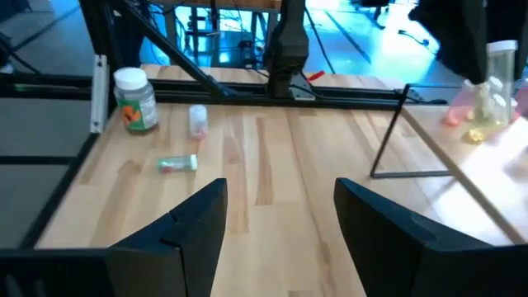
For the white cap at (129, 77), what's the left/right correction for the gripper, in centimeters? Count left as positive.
23.7
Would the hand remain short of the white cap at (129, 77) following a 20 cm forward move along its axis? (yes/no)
Yes.
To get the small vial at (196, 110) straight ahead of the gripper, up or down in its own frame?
down
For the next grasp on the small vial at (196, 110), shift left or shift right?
left
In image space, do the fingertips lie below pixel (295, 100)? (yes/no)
Yes.
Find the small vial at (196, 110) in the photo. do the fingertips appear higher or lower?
Lower.
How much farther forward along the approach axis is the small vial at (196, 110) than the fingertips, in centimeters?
38.5
